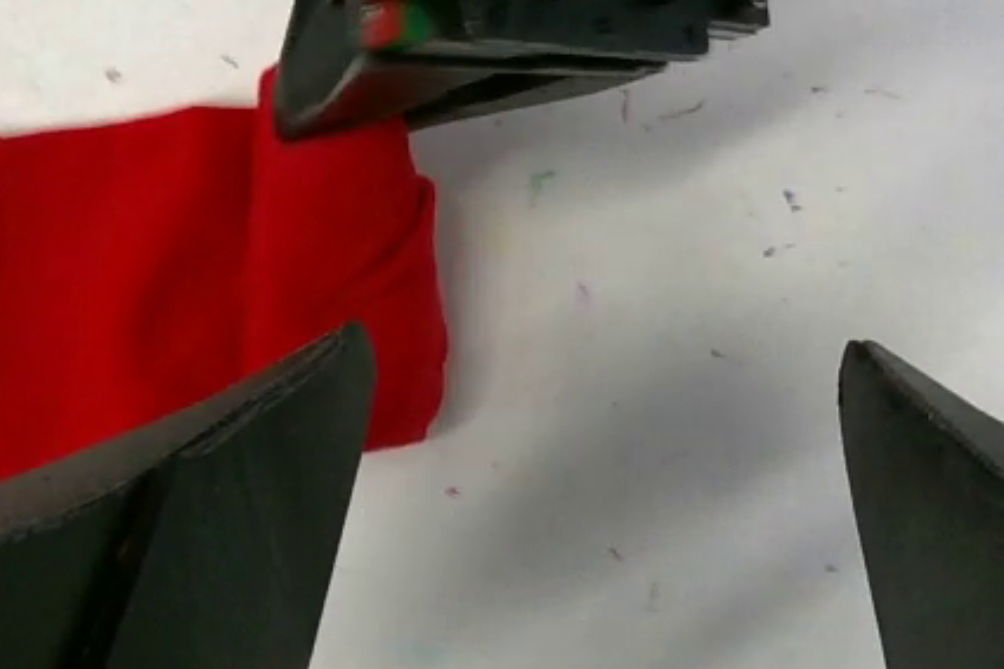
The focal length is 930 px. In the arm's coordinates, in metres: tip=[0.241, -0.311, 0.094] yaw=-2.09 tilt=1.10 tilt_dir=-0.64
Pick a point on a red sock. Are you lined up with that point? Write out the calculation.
Red sock: pixel (90, 277)
Spot straight below the gripper: (536, 383)
Gap right in the picture ≈ -0.100 m
Gap up in the picture ≈ 0.019 m
Picture right, in the arm's axes = (cos(yaw), sin(yaw)) = (cos(-2.09), sin(-2.09)) = (-0.496, -0.868)
Picture up, in the arm's axes = (-sin(yaw), cos(yaw)) = (0.868, -0.496)
Move = gap right · picture right + gap up · picture up = -0.100 · (-0.496, -0.868) + 0.019 · (0.868, -0.496) = (0.066, 0.077) m
Target = tip + move = (0.241, -0.311) + (0.066, 0.077) = (0.307, -0.234) m
Length of the move = √(0.066² + 0.077²) = 0.101 m
Lined up (within 0.02 m)? 0.101 ≥ 0.02, so no
